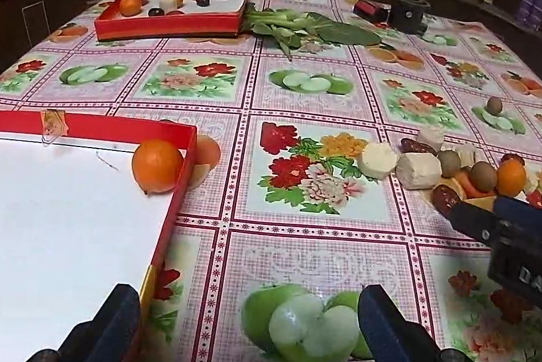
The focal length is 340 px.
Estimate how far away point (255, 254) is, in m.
0.183
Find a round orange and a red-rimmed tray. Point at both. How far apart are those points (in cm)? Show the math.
Round orange: at (156, 163), depth ≈ 18.6 cm
Red-rimmed tray: at (30, 251), depth ≈ 16.7 cm
Offset across the image ≈ 9.0 cm
Depth offset = 18.6 − 16.7 = 1.9 cm
Straight-line distance = √(offset across the image² + depth offset²) = √(9.0² + 1.9²) = 9.2 cm
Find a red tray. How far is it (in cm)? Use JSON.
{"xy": [220, 19], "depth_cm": 35.4}
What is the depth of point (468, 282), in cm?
17.2
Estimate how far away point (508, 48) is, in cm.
45.3
